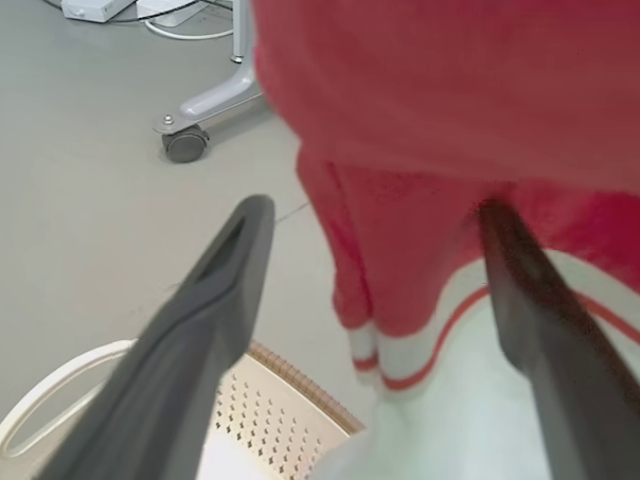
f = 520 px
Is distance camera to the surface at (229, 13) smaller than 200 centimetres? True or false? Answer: true
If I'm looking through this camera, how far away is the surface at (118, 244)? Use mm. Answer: 690
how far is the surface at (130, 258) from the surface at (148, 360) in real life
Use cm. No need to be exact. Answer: 64
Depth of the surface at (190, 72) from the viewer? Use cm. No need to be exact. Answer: 99
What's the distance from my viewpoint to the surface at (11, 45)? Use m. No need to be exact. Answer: 0.99
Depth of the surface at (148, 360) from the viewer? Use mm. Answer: 75
